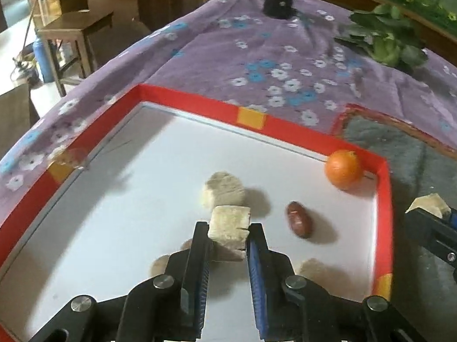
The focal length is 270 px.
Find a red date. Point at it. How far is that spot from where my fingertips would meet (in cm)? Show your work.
Where the fingertips would meet: at (226, 238), depth ≈ 13.1 cm
Red date: at (298, 218), depth ≈ 18.6 cm
Forward = object depth - fingertip depth = 18.6 - 13.1 = 5.5 cm
Right of the fingertips ≈ 5.1 cm
Down from the fingertips ≈ 0.1 cm
Straight-line distance = √(forward² + right² + down²) = √(5.5² + 5.1² + 0.1²) = 7.5 cm
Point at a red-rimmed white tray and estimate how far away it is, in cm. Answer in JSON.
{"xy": [265, 119], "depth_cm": 24.2}
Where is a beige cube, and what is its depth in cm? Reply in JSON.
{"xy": [230, 223], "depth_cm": 11.0}
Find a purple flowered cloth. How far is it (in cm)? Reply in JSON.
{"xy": [274, 58], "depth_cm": 37.0}
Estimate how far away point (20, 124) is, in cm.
60.8
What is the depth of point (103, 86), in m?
0.29
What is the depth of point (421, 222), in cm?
11.7
